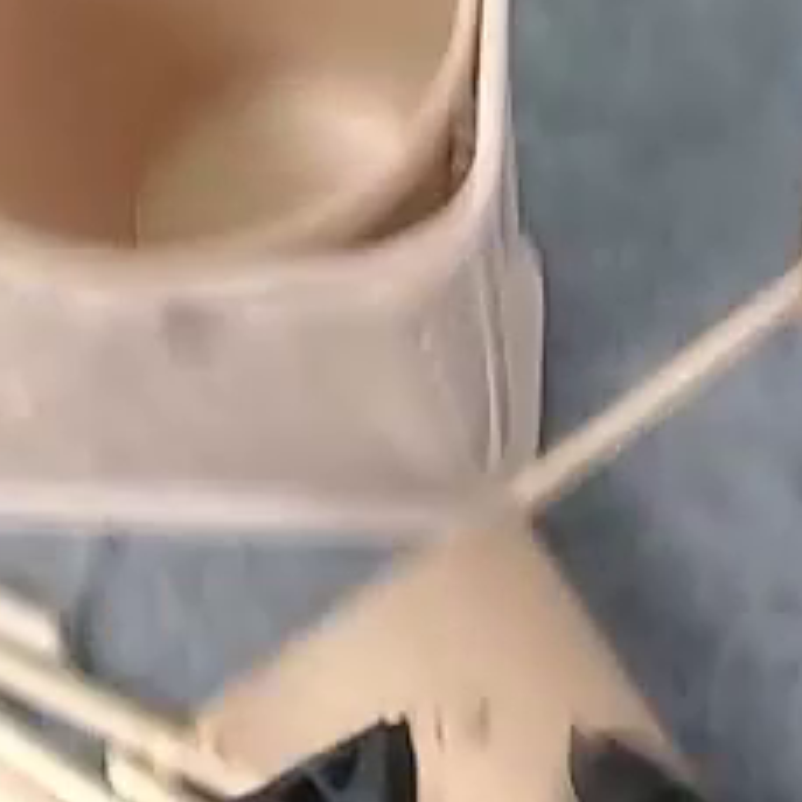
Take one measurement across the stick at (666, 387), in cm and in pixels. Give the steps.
True size ≈ 7.4 cm
Opposite edges: (515, 503), (799, 286)
Size in pixels = sqrt((799 - 515)^2 + (503 - 286)^2) = 357 px
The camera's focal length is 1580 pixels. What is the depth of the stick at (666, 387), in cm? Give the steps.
Depth = focal length * true size / size in pixels = 1580 * 7.4 / 357 = 32.8 cm
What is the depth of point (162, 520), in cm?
33.6
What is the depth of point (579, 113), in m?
0.341
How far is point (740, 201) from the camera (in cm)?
33.5
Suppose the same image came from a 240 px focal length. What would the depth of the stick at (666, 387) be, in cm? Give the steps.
Depth = focal length * true size / size in pixels = 240 * 7.4 / 357 = 5.0 cm
